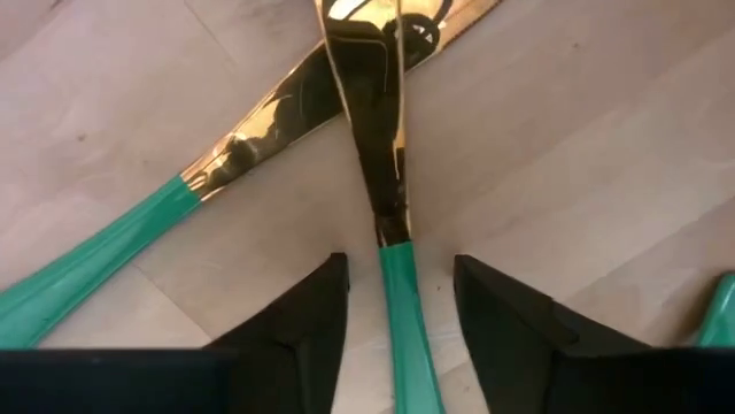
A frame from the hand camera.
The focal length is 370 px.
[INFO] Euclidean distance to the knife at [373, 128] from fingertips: 4 centimeters
